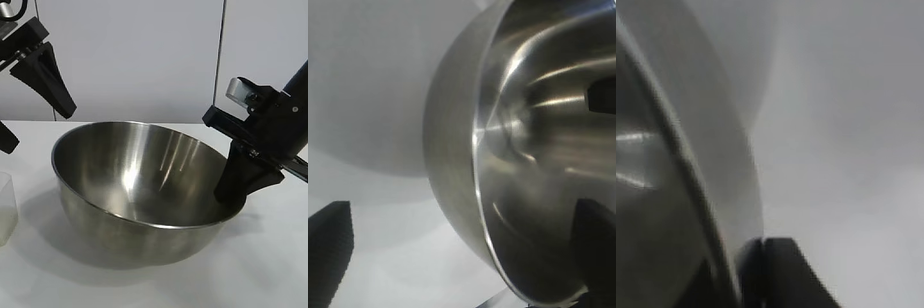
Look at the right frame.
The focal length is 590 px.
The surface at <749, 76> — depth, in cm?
Approximately 20.8 centimeters
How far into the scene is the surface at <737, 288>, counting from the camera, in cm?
Approximately 9.8 centimeters
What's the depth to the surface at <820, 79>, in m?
Approximately 0.196 meters
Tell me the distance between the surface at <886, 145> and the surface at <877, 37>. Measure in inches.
Approximately 1.4 inches
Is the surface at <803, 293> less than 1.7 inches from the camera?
No
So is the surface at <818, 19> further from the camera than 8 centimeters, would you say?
Yes
